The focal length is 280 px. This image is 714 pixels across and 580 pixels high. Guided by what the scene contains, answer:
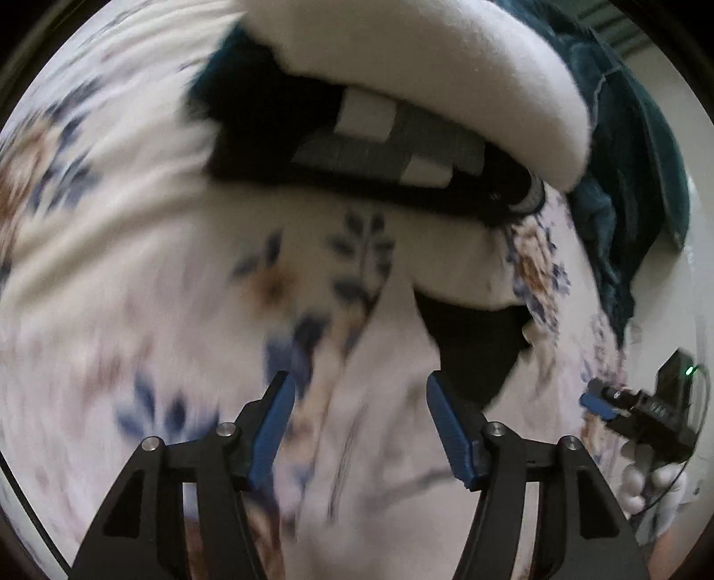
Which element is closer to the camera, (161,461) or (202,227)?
(161,461)

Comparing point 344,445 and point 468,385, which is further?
point 468,385

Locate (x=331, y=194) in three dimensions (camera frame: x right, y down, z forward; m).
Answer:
(-0.020, -0.077, 0.188)

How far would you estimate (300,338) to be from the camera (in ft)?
0.532

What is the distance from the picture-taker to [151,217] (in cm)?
13.0

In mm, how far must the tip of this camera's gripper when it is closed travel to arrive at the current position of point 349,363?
44

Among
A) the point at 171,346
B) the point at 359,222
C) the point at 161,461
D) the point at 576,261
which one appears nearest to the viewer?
the point at 161,461

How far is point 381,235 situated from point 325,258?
1.96 inches

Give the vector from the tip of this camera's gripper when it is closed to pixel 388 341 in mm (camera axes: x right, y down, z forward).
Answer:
(22, -6, 59)

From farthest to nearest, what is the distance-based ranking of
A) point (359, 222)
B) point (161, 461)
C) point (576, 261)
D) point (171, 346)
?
1. point (576, 261)
2. point (359, 222)
3. point (171, 346)
4. point (161, 461)

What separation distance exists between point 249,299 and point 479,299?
0.198 metres

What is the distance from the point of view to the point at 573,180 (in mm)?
148

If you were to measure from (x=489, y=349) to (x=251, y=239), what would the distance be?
222 mm

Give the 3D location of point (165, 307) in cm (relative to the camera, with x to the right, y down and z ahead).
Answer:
(-11.1, 0.4, 12.9)

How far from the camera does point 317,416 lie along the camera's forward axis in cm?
15.8

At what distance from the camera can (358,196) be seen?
197 millimetres

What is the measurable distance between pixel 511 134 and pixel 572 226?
1.286ft

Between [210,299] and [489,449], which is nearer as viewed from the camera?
[489,449]

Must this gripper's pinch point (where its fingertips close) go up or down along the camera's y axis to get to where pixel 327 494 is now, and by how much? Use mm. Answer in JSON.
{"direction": "down", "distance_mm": 94}

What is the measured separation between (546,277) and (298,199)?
326mm

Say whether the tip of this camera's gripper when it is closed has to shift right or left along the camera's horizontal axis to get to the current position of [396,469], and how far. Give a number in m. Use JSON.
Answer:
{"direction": "right", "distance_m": 0.029}

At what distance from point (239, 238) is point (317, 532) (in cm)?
20.5

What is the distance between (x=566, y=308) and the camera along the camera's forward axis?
0.325 meters

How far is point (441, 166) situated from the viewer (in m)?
0.159

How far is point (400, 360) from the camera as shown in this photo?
191mm

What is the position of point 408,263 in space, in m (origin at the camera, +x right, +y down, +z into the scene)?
(0.039, -0.029, 0.208)

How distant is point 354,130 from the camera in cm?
13.3
